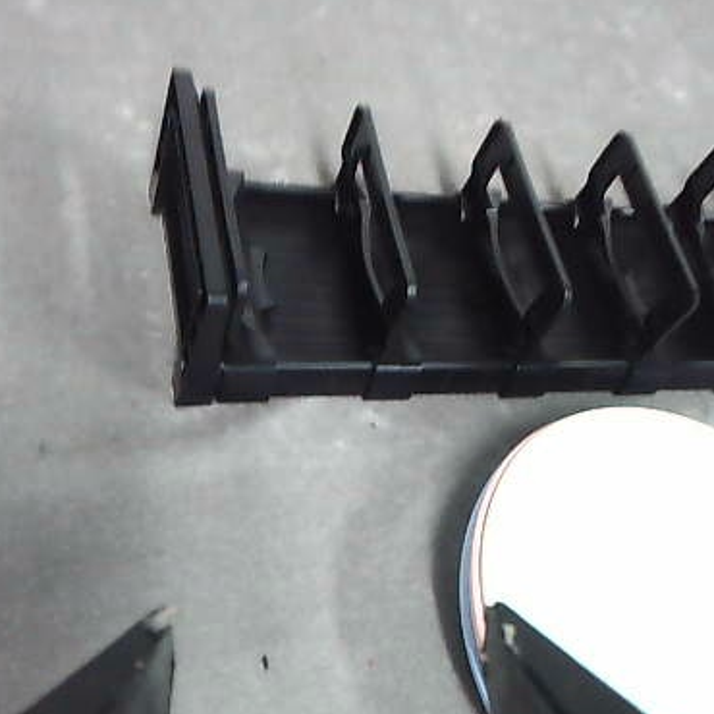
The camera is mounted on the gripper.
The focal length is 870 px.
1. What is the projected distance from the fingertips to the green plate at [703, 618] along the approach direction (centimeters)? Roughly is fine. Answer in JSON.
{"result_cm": 24}
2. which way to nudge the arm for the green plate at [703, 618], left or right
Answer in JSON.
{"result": "right"}
